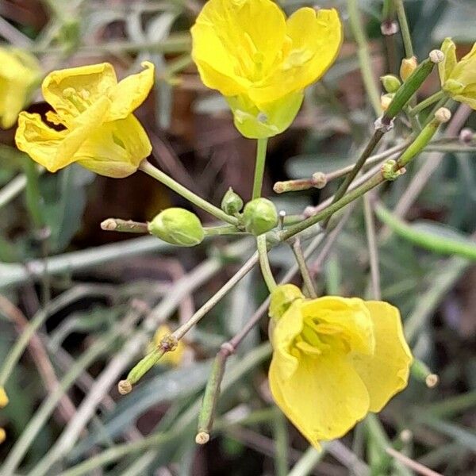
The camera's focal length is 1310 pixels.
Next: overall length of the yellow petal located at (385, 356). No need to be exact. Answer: 1 cm
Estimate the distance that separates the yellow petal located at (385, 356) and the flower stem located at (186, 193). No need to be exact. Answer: 3 cm
